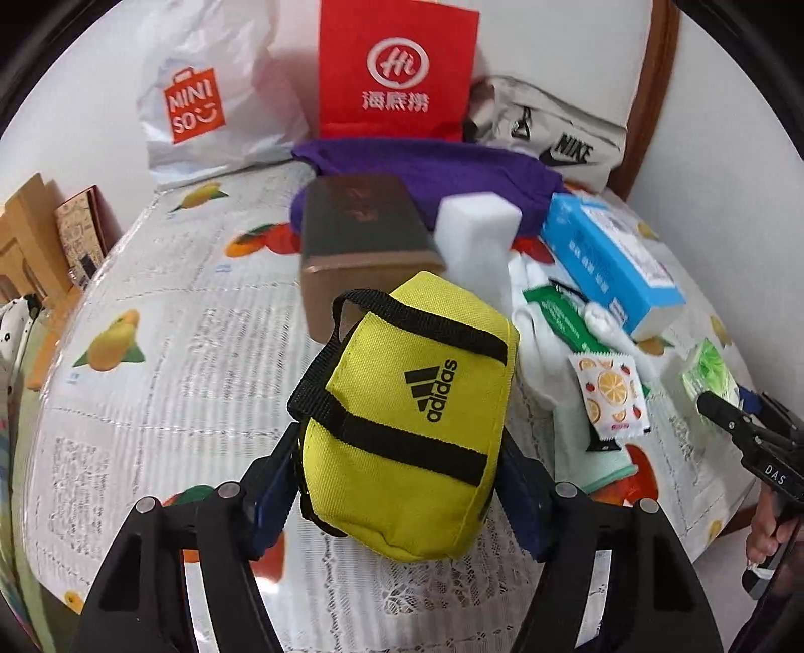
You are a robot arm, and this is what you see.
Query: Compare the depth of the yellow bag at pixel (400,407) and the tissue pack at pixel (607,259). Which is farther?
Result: the tissue pack
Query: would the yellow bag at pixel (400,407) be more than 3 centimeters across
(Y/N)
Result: Y
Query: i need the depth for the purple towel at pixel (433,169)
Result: 37.8 centimeters
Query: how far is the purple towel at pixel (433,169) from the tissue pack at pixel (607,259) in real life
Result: 27.2 centimeters
